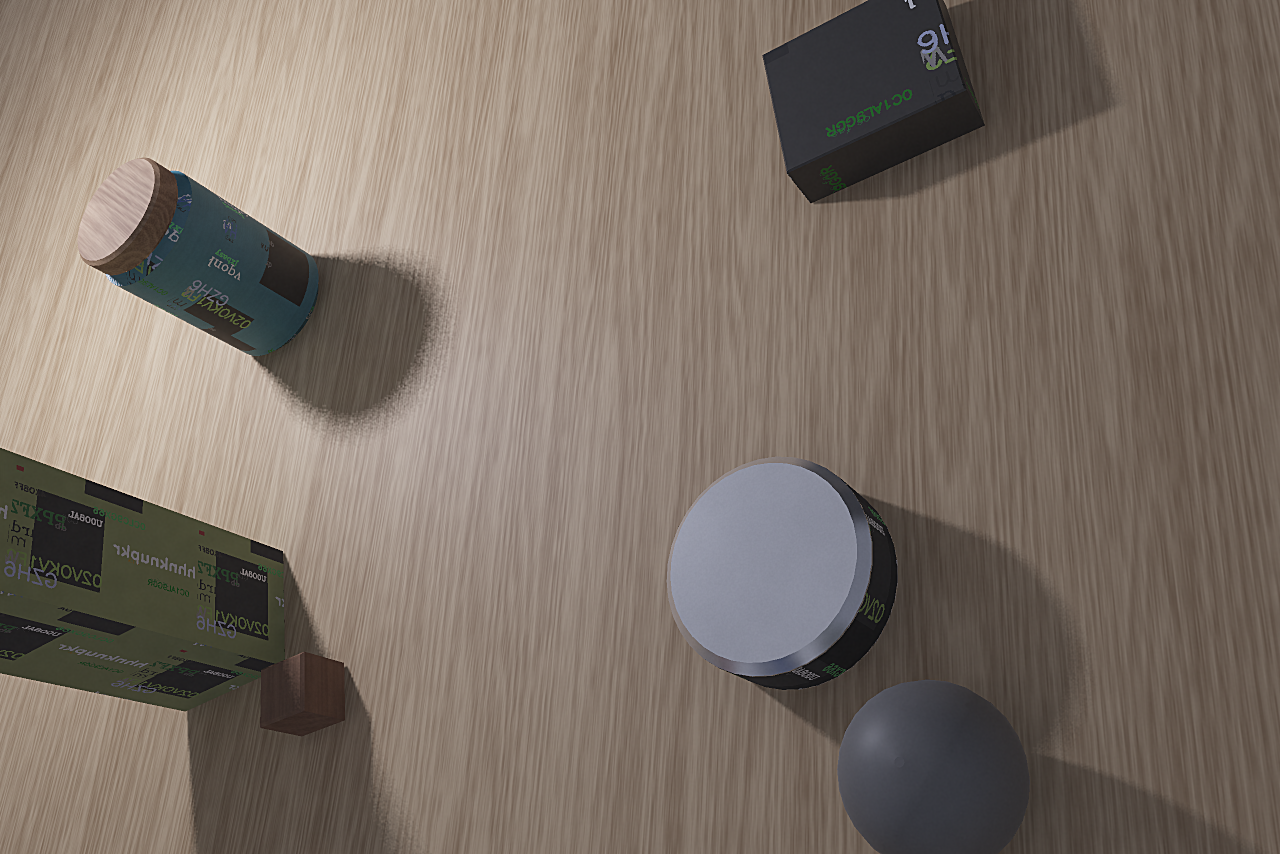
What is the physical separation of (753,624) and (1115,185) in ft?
0.725

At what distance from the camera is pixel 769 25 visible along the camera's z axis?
57.6 cm

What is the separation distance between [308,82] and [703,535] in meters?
0.518

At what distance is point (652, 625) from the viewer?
0.482 meters

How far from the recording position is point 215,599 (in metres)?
0.569

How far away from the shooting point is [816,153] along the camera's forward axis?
494mm

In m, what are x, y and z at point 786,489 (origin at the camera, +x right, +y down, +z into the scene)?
(0.055, 0.024, 0.431)

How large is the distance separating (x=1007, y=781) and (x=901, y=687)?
0.042 m

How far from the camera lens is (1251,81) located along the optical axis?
43.0 centimetres

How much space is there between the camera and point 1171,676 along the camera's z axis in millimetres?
370

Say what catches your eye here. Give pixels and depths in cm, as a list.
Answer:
- jar (198, 257): 62.4 cm
- block (302, 694): 53.7 cm

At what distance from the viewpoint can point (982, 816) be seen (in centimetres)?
34.0

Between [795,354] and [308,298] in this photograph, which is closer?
[795,354]

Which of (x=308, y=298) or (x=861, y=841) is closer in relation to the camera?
(x=861, y=841)

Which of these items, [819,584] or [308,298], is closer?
[819,584]

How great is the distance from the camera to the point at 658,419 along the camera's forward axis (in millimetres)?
521

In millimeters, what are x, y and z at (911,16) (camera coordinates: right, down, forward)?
(117, -177, 494)

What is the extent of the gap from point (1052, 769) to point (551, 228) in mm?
366
